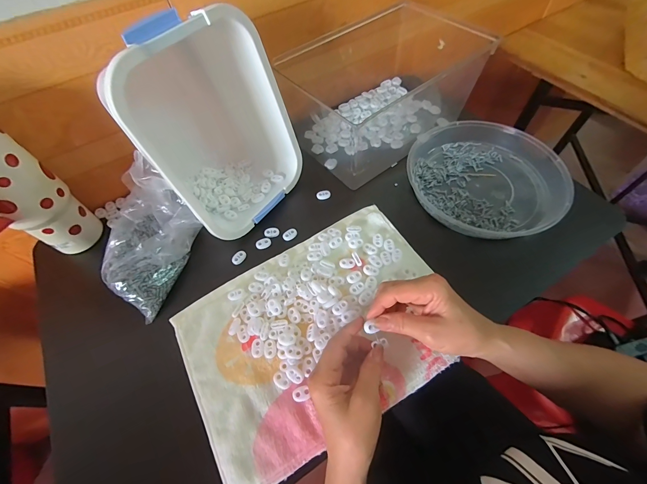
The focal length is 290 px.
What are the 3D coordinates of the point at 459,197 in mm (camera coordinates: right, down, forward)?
(216, -71, 469)

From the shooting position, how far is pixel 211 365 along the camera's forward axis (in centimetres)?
35.8

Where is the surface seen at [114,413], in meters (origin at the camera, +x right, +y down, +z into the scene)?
(-0.328, 0.269, 0.461)

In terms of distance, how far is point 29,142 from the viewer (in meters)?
0.39

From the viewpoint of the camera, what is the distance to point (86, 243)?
461 mm

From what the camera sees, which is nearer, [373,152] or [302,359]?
[302,359]

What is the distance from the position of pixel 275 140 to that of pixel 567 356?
465mm

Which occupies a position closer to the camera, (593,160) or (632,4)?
(632,4)

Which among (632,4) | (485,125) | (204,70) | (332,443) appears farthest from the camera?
(632,4)

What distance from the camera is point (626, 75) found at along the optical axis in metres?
0.64

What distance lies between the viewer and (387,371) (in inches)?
13.58

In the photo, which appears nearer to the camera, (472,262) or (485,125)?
(472,262)

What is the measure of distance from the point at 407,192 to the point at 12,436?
872 mm

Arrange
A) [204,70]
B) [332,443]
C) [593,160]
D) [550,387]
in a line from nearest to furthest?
[332,443] → [550,387] → [204,70] → [593,160]

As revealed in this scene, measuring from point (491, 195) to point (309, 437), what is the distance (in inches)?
17.02

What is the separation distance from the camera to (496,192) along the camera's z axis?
18.76 inches

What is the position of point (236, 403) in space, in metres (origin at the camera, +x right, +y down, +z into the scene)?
(-0.099, 0.184, 0.335)

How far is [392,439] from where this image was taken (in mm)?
454

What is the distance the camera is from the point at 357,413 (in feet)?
0.88

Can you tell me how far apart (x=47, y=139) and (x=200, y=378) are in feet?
1.26

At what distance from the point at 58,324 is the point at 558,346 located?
642mm

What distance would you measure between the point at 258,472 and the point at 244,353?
0.12 meters

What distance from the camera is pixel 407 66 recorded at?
65.5 centimetres
